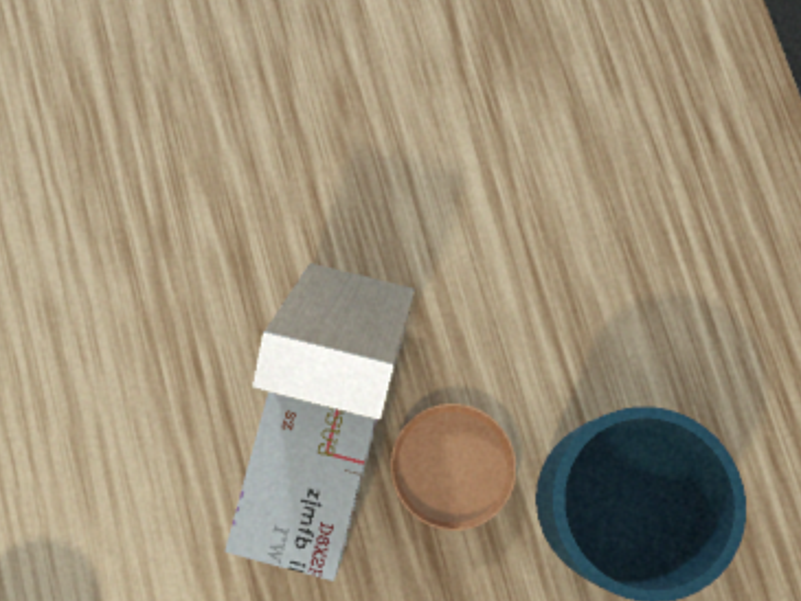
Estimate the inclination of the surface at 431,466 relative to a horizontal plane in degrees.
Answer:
Around 0°
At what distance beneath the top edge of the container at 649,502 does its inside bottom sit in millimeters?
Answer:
Around 48 millimeters
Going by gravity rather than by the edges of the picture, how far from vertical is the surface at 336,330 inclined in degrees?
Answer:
Around 30°
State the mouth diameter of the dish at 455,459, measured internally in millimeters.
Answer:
Around 55 millimeters
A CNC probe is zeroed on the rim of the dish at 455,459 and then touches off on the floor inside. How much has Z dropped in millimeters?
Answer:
Around 7 millimeters
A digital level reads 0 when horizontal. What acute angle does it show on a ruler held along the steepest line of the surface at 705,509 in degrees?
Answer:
Around 87°
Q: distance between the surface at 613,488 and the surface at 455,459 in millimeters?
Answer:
Around 72 millimeters
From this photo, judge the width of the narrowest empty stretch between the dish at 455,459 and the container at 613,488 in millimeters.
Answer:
Around 11 millimeters
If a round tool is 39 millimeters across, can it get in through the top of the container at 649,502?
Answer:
Yes
